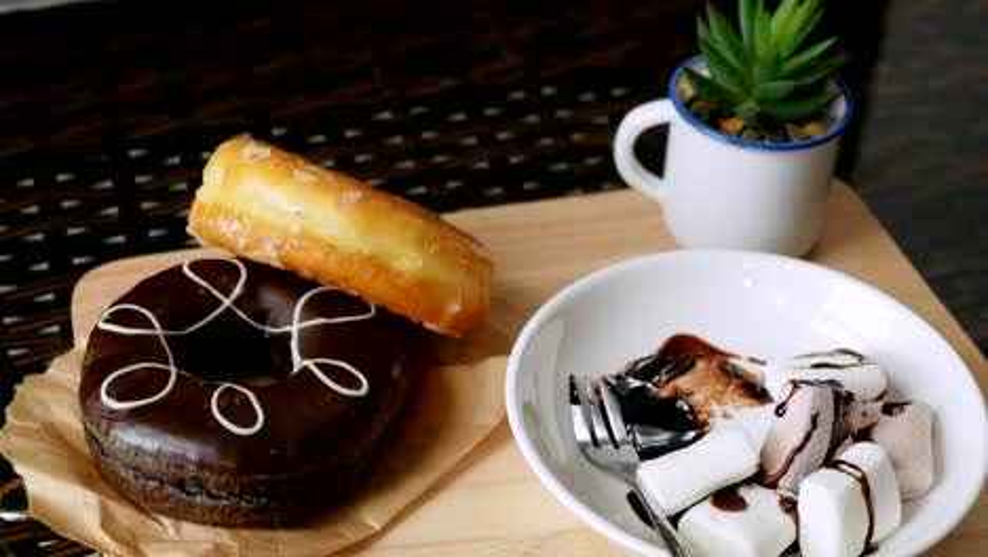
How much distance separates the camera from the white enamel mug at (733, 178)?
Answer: 59.5 centimetres.
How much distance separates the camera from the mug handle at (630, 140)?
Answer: 62.1 centimetres.
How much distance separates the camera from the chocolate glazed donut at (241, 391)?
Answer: 53.4 centimetres.
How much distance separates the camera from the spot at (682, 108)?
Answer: 59.7 centimetres.
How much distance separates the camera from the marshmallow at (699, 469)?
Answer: 51.6 centimetres.
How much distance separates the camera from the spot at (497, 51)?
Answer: 71.1 centimetres.
